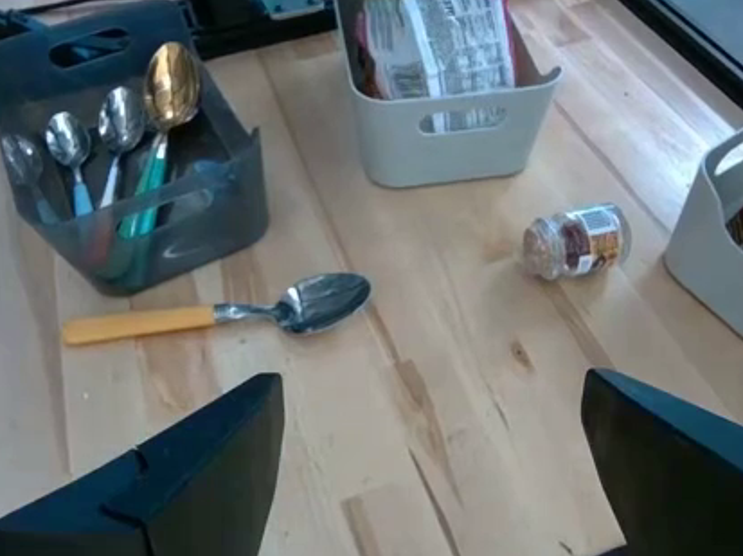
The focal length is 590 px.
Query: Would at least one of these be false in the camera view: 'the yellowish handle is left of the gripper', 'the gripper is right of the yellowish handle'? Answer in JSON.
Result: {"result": "no"}
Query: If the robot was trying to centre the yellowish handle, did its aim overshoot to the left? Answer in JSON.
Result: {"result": "no"}
